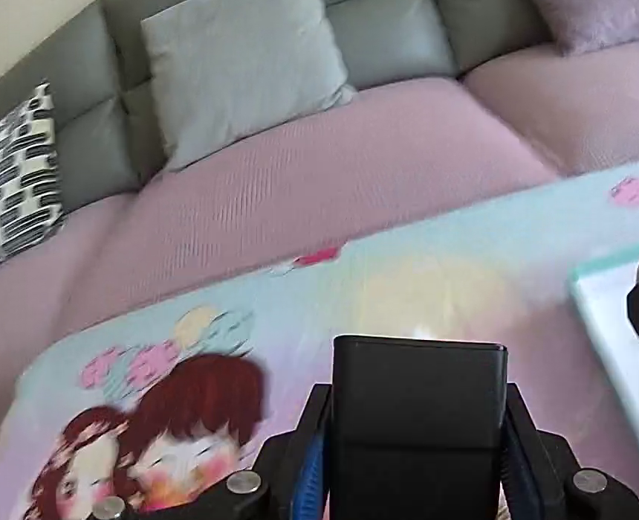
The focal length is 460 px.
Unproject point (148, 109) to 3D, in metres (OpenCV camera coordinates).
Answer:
(-0.424, -0.358, 1.015)

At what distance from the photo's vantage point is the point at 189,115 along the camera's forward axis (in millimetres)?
844

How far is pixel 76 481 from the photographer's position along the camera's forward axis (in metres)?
0.341

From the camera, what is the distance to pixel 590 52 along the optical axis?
0.695 m

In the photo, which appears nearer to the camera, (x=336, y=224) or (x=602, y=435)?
(x=602, y=435)

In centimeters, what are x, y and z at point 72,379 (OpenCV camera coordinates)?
(-29.3, 13.0, 46.3)

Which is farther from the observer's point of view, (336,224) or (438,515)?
(336,224)

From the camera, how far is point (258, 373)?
0.371m

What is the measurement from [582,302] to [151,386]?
0.377 meters

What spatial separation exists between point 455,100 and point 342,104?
217 millimetres

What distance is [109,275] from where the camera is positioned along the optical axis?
2.175ft

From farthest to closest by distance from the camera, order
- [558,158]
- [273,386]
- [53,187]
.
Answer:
[53,187] → [558,158] → [273,386]

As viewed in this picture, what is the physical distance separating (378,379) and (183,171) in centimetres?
82.7

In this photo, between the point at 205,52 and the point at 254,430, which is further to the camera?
the point at 205,52

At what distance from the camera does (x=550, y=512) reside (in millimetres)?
63

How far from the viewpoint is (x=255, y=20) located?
829 mm

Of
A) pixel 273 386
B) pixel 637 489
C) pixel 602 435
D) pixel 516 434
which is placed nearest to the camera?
pixel 516 434

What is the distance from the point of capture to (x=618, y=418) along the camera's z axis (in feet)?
0.743

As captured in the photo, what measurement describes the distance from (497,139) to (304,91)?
401mm

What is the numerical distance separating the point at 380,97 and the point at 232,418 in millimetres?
665

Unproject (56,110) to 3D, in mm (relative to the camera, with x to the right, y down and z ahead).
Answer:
(-717, -391, 1025)

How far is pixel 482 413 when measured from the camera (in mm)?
93

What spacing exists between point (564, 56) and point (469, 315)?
2.204 feet
